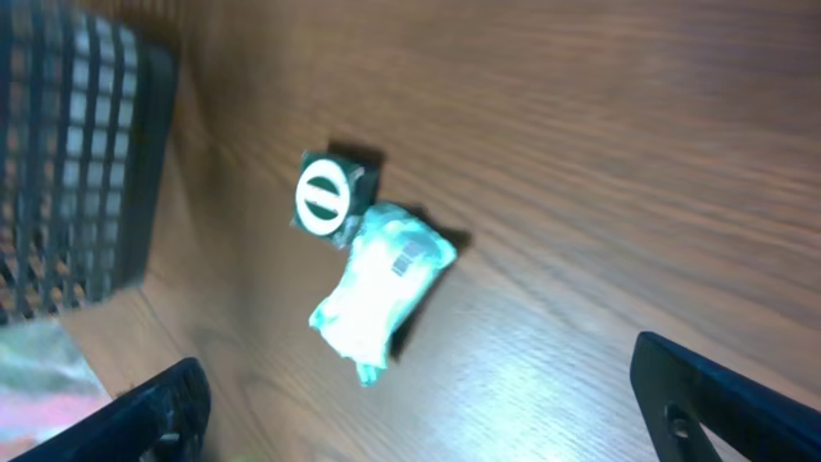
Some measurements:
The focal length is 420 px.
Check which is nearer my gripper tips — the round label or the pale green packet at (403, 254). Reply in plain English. Closer one's the pale green packet.
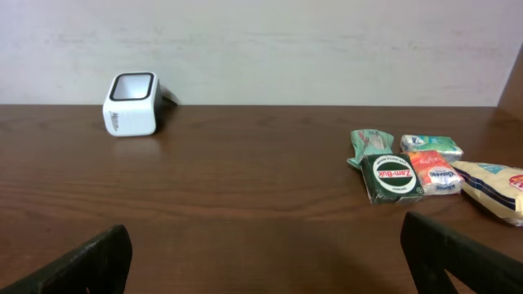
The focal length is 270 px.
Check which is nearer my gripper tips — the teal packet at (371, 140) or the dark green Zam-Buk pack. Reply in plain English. Closer one's the dark green Zam-Buk pack.
